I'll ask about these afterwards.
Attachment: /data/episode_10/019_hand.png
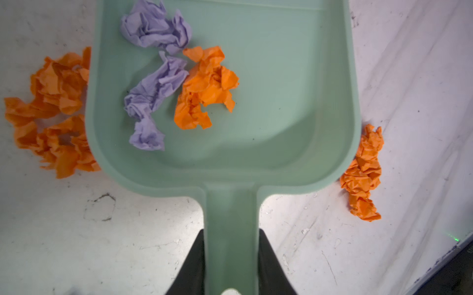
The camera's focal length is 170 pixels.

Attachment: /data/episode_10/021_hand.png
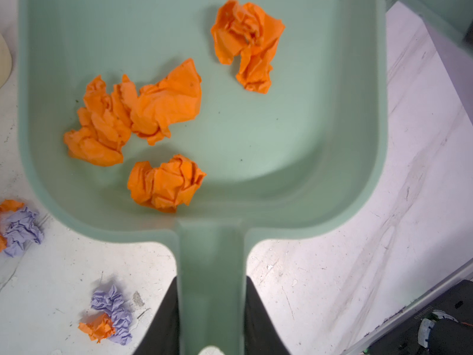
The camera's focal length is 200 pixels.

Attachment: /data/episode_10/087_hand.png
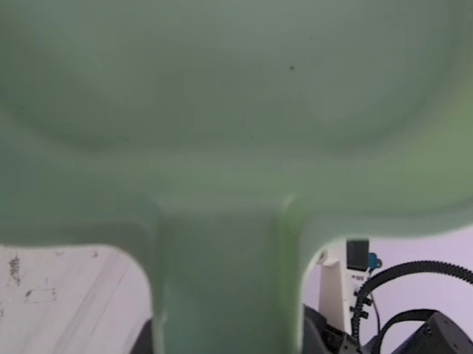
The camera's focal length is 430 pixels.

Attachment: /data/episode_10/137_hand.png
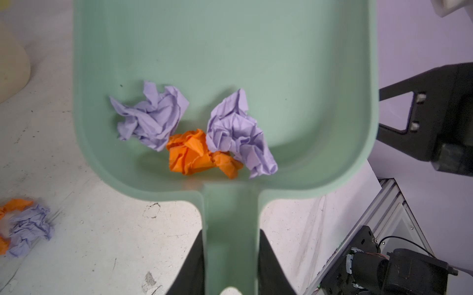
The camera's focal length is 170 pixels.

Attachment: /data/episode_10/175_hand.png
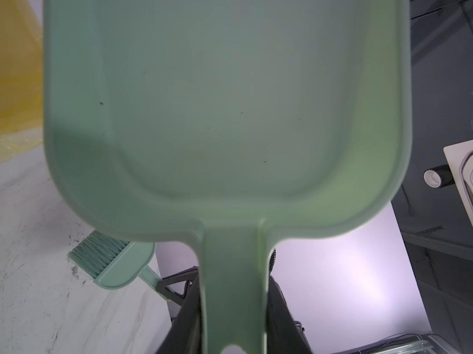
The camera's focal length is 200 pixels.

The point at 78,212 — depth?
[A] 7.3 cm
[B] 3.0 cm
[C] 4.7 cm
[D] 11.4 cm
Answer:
A
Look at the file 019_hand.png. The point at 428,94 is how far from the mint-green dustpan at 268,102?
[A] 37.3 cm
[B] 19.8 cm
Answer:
B
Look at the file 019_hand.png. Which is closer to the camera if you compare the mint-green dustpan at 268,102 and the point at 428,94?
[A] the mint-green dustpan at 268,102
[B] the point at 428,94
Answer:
A
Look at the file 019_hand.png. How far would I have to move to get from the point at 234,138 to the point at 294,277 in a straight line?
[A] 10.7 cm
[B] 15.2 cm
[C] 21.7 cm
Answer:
B
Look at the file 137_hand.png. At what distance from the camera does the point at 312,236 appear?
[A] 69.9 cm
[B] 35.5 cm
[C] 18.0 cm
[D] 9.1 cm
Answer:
B
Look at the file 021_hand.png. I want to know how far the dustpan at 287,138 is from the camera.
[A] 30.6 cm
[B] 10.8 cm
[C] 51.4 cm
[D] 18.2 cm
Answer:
B
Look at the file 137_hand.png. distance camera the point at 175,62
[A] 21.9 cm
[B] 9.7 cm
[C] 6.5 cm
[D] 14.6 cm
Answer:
B
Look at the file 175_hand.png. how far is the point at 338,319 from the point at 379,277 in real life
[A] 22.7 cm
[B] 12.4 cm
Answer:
A
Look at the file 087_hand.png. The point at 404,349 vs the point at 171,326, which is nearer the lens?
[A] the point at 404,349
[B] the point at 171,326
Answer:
B
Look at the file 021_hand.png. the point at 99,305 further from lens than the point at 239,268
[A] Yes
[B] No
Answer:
A
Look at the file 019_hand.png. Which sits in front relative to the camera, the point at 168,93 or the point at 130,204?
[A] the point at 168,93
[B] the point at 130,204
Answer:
A
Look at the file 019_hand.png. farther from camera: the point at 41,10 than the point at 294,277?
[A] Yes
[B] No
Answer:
B
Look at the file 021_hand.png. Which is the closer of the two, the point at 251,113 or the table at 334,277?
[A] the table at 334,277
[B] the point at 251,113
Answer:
B
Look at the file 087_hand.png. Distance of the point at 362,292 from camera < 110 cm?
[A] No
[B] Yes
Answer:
B
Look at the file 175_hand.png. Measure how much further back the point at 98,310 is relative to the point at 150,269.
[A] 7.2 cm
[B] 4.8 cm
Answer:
A
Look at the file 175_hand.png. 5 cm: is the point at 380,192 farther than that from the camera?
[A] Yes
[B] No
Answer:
A
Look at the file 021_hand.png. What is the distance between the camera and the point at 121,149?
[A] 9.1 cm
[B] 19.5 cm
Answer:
A
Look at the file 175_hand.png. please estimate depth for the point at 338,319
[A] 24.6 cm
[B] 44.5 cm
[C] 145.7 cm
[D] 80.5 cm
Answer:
D
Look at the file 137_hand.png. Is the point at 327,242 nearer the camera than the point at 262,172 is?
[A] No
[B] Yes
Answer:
A
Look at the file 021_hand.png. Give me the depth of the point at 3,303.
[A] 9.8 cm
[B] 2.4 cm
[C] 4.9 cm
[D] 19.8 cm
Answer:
D
